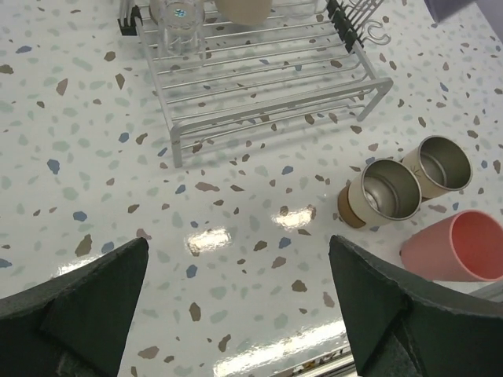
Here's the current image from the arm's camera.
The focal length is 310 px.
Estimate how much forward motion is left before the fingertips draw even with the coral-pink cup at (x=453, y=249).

Roughly 8.4cm.

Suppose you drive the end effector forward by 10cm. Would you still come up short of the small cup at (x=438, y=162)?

Yes

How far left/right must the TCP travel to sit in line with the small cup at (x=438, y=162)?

Looks like 27.0cm right.

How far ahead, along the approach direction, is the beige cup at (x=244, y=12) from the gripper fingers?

About 39.8cm, forward only.

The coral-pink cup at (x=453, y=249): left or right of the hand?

Easy: right.

